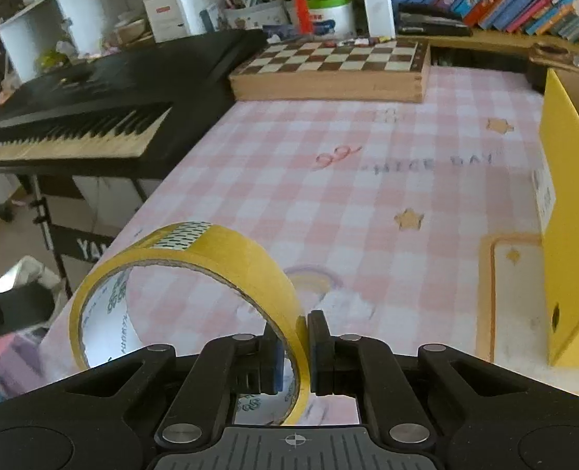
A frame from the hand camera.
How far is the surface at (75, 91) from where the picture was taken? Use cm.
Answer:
Maybe 75.4 centimeters.
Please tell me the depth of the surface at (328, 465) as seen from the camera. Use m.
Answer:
Around 0.047 meters.
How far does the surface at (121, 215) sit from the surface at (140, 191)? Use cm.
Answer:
Around 18.5 centimeters, point to point.
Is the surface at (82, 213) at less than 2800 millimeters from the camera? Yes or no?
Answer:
Yes
